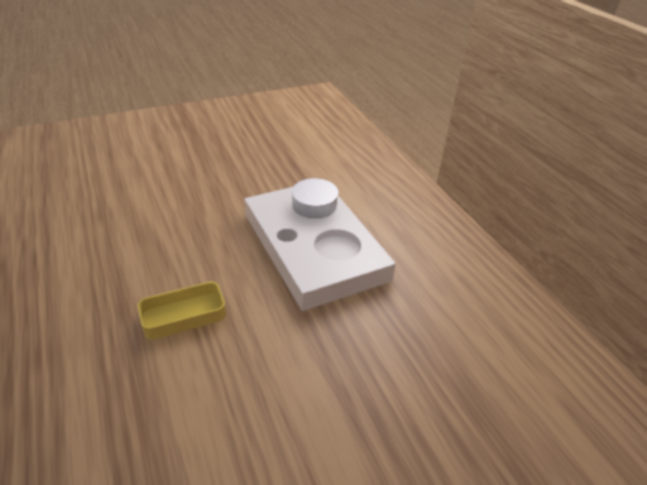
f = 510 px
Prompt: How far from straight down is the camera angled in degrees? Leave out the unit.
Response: 49

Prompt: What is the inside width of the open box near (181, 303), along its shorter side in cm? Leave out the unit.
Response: 4

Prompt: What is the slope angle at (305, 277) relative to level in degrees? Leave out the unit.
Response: 0

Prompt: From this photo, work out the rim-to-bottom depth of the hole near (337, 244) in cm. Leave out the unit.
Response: 1

